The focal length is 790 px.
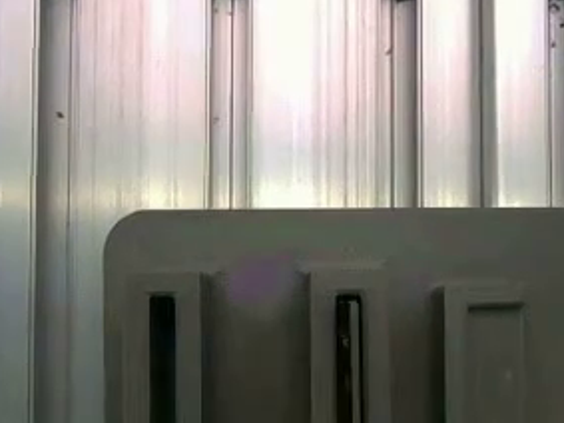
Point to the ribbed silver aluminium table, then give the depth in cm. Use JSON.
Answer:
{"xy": [270, 70], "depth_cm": 18.8}

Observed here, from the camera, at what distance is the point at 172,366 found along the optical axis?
0.155 meters

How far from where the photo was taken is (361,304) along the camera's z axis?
154mm

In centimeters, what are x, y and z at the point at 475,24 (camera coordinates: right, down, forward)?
(4.6, -4.4, 19.0)

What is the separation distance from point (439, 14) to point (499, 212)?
0.050m

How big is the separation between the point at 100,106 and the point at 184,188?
2.7 cm

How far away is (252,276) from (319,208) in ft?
0.070

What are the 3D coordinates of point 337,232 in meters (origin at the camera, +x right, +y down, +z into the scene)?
(0.012, 0.005, 0.175)

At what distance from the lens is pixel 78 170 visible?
0.186 m

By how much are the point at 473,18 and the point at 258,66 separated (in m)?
0.052

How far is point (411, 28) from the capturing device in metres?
0.191

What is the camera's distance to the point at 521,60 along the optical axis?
0.617 ft

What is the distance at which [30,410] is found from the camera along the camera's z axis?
0.585 feet

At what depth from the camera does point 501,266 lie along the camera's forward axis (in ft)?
0.568

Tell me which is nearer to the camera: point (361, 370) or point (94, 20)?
point (361, 370)

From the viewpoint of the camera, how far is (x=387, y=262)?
173mm

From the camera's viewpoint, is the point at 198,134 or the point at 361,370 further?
the point at 198,134
